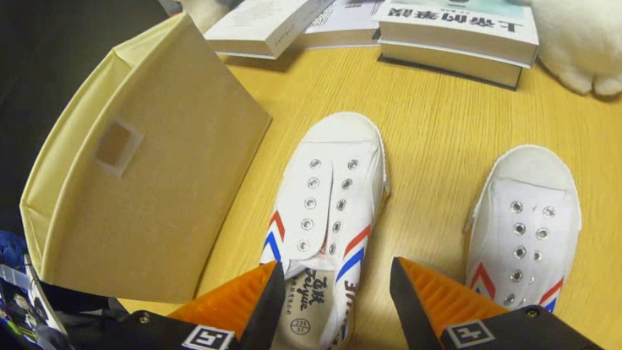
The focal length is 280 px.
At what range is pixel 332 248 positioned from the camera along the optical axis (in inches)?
6.97

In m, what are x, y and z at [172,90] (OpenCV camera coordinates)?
(-0.114, -0.075, 0.197)

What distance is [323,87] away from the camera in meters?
0.334

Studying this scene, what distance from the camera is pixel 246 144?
0.303 metres

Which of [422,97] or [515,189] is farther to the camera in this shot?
[422,97]

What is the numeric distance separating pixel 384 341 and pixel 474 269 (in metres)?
0.099

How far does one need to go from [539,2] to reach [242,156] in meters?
0.390

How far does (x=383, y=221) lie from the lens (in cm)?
22.6

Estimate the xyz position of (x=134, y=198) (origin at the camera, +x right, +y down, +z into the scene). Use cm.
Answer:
(-14.0, 2.4, 18.9)

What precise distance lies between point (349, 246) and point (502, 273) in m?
0.103

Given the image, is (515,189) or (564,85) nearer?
(515,189)

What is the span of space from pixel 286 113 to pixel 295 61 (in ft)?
0.376

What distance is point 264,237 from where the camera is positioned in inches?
10.50

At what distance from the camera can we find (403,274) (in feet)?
0.428

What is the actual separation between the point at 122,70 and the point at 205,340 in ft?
1.273

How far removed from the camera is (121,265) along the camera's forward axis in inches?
7.03

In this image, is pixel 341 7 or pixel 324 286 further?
pixel 341 7

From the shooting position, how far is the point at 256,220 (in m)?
0.279

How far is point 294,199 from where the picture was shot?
0.203 metres

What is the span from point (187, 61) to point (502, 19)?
11.98 inches

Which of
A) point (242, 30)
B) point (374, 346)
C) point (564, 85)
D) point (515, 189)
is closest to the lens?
point (515, 189)

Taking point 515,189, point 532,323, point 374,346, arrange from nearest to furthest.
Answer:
point 532,323, point 515,189, point 374,346

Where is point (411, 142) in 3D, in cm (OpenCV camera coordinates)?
(9.7, -3.5, 25.2)
